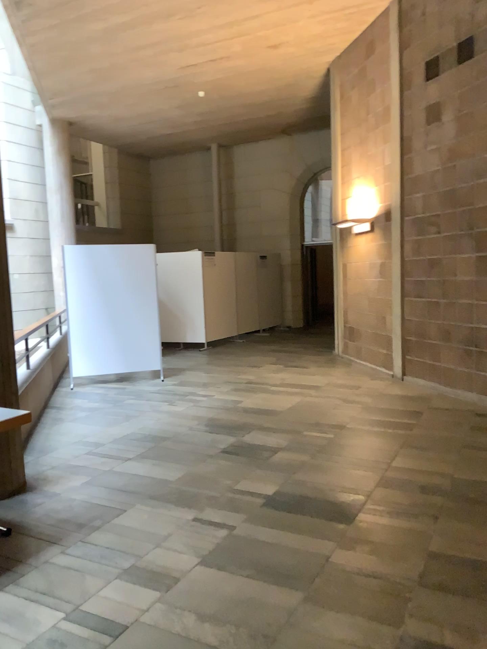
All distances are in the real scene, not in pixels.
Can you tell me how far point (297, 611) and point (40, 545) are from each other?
1516 mm

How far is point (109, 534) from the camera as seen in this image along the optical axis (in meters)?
3.13

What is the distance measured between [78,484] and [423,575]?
240cm

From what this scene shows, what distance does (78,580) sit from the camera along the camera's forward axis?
105 inches

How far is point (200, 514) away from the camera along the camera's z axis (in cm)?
335

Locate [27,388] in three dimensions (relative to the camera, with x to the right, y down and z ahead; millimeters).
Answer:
(-1718, 518, 4277)

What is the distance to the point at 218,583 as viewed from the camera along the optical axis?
2.61 m

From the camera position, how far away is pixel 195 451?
4484 millimetres

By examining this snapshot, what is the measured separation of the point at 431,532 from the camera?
3.05m

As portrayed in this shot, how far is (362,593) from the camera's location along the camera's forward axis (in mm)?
2508

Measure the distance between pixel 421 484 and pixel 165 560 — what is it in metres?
1.85

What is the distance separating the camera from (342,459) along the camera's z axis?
4.22m

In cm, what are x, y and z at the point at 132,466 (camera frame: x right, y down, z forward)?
(-87, 112, 418)

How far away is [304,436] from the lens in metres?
4.78

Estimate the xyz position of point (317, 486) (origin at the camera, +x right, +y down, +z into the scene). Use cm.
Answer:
(50, 113, 371)
